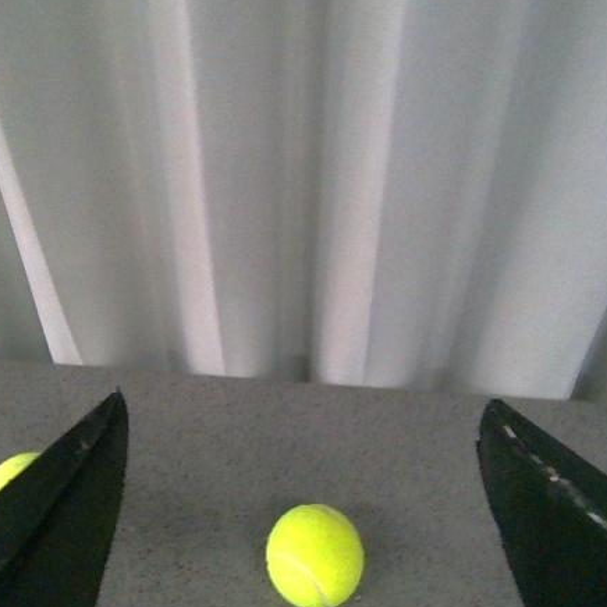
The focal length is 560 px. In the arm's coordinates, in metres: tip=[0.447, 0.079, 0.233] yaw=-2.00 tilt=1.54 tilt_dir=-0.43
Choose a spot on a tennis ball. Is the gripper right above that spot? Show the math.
Tennis ball: at (315, 552)
Where the gripper would land: below the image
Offset right in the image: about 0.010 m
Offset up in the image: about 0.147 m
Image right, in the arm's axes = (cos(yaw), sin(yaw)) = (cos(-2.00), sin(-2.00)) = (-0.416, -0.909)
Image up, in the arm's axes = (-sin(yaw), cos(yaw)) = (0.909, -0.416)
Move = offset right * image right + offset up * image up = 0.010 * (-0.416, -0.909) + 0.147 * (0.909, -0.416) = (0.129, -0.070) m
Goal = tip + move = (0.447, 0.079) + (0.129, -0.070) = (0.576, 0.009) m
Length of the move = sqrt(0.129^2 + (-0.070)^2) = 0.147 m
Lined up (within 0.02 m)? 0.147 >= 0.02, so no
